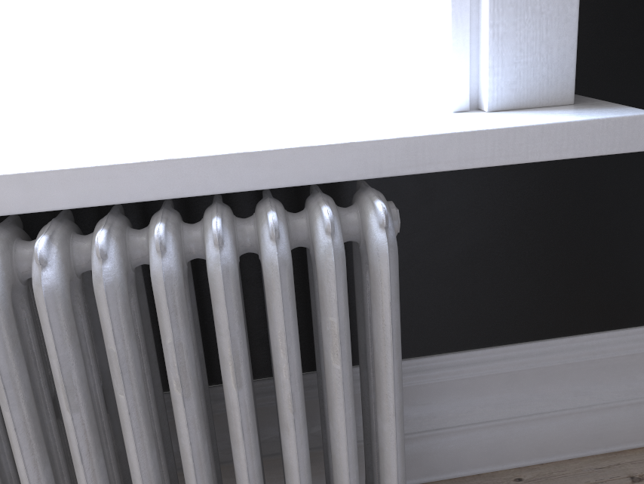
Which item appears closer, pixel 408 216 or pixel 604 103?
pixel 604 103

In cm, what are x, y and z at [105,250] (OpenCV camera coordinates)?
(-32, 1, 102)

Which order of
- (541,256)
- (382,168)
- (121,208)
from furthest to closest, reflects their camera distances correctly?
(541,256) → (121,208) → (382,168)

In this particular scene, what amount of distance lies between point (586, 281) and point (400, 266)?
461 mm

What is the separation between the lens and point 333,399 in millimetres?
1144

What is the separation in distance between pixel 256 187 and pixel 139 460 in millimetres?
490

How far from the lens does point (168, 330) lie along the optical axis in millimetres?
1049

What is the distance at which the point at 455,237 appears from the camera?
149 cm

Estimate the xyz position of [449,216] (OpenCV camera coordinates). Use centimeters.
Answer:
(28, -6, 147)

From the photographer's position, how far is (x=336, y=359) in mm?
1109

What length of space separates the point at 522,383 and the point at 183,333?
0.92m

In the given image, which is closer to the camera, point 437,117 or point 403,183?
point 437,117

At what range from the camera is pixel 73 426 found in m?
1.08

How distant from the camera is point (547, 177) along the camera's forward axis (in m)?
1.48

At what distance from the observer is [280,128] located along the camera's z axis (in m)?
1.25

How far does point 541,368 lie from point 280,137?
895 millimetres

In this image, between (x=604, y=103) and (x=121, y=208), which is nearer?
(x=121, y=208)

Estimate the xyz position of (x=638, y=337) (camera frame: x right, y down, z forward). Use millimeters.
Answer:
(784, 237, 1635)

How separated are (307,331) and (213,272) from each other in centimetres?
52

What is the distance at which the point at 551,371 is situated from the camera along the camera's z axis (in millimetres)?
1617

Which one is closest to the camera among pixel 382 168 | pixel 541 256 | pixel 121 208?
pixel 382 168

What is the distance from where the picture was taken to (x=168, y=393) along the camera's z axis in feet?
4.96

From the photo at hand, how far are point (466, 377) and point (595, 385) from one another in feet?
1.13
